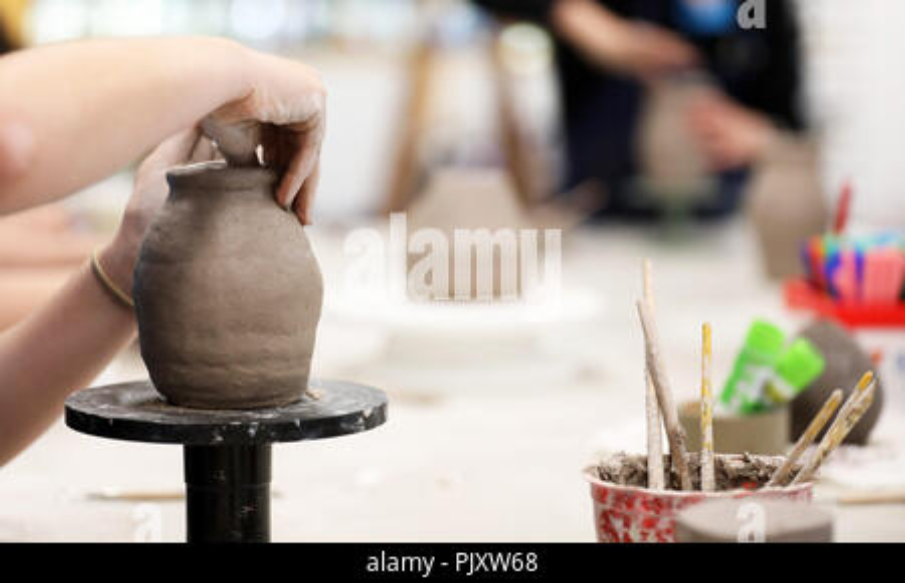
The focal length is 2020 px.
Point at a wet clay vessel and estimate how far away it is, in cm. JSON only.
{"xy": [226, 292], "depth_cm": 134.1}
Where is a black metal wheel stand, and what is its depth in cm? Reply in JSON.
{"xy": [224, 445], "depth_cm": 131.6}
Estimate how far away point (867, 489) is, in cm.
167.1
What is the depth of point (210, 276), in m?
1.340
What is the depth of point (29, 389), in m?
1.469
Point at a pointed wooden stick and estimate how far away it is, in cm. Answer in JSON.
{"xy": [652, 405], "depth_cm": 134.1}
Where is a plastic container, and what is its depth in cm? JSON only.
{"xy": [664, 505], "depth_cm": 129.4}
